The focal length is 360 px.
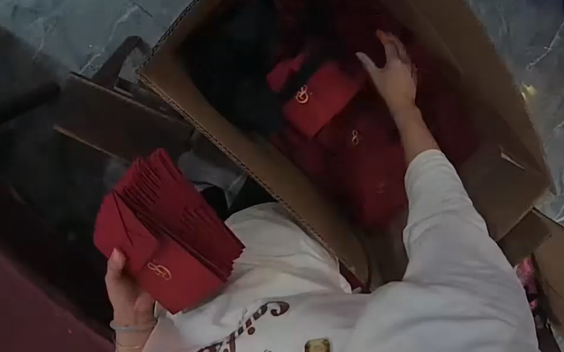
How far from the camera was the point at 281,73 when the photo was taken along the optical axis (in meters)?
0.622

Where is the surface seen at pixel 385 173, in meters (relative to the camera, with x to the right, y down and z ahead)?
(0.223, -0.007, 0.753)

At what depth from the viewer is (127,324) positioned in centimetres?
40.2

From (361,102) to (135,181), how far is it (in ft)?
1.686

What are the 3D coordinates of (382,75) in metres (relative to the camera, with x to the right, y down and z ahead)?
(0.168, -0.162, 0.556)

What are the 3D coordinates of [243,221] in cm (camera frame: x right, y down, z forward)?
(-5.5, 6.6, 51.1)

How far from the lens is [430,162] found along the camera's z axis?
48.8cm

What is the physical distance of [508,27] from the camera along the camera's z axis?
1.204 meters

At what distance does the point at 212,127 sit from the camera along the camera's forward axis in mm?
626

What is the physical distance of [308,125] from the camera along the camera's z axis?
0.669m

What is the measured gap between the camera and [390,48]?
561mm

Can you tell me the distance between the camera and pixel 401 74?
55.4cm

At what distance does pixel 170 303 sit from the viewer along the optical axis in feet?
1.292

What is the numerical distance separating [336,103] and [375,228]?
28.5cm
